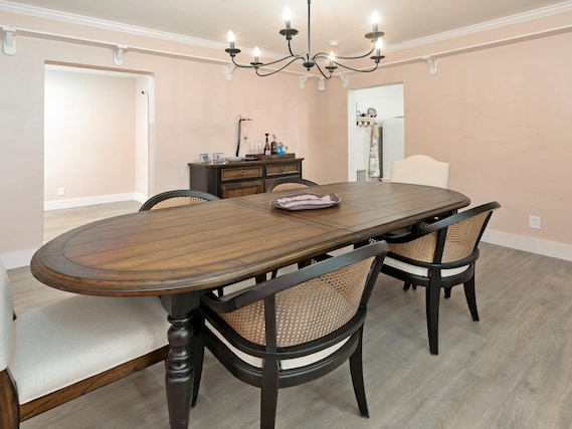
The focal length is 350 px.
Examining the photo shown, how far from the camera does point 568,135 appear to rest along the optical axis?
3.40m

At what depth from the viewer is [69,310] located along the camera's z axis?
132 centimetres

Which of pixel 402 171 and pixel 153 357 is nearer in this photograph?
pixel 153 357

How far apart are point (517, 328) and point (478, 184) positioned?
7.42ft

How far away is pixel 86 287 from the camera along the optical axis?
0.97m

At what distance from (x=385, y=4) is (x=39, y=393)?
3.50 m

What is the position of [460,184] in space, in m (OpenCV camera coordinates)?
(2.07, -0.36, 4.21)

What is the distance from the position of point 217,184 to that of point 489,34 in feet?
10.7

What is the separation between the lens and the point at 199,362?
1.48 meters

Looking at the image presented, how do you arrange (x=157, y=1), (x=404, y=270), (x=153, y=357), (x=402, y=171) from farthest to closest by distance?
1. (x=402, y=171)
2. (x=157, y=1)
3. (x=404, y=270)
4. (x=153, y=357)

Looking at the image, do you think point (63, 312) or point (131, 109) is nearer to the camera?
point (63, 312)

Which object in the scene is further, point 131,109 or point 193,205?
point 131,109

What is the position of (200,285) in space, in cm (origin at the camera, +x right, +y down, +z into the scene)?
(-25, 21, 101)

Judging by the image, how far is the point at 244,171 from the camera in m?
4.10

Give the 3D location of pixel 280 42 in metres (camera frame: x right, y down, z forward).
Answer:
(-0.06, -2.05, 4.14)

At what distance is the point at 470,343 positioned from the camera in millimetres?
2043

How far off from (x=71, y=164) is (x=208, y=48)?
3572 millimetres

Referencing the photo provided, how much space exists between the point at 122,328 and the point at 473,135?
4086 mm

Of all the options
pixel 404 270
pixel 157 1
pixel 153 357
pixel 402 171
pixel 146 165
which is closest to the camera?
pixel 153 357

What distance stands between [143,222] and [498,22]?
3962 millimetres

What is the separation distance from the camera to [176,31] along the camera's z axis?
3674 millimetres

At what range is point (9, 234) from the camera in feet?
10.4

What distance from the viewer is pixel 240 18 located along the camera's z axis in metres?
3.30
